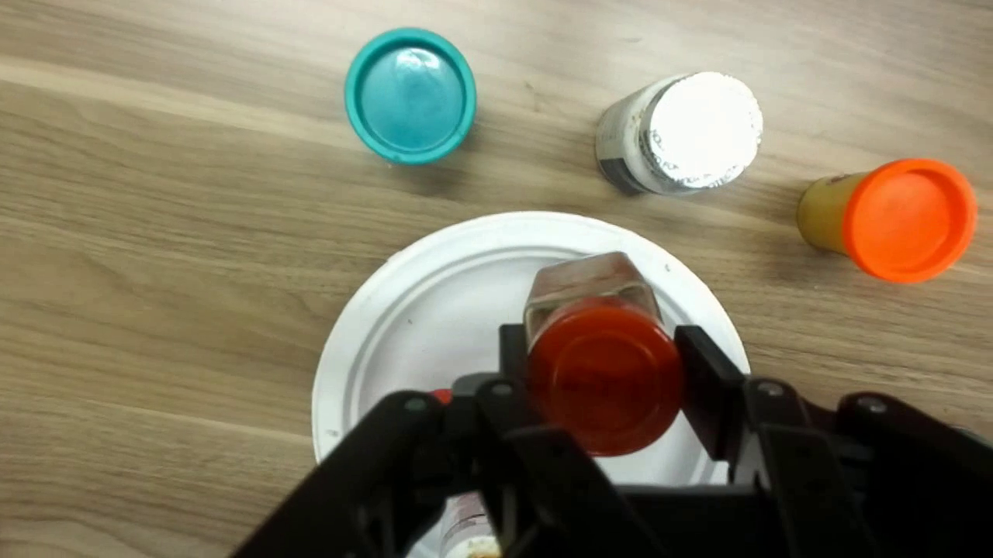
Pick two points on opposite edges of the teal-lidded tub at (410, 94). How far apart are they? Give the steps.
True span ≈ 5.0 cm
Opposite edges: (344, 96), (476, 96)
Span in the image = 476 − 344 = 132 px
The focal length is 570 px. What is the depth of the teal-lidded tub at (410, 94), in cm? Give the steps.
Distance from the camera = focal length × true span / span in the image = 570 × 5.0 / 132 = 21.6 cm
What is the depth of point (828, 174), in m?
0.284
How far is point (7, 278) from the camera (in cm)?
28.4
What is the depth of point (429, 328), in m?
0.292
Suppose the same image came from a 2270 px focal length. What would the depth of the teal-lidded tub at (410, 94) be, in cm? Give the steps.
Distance from the camera = focal length × true span / span in the image = 2270 × 5.0 / 132 = 86.0 cm
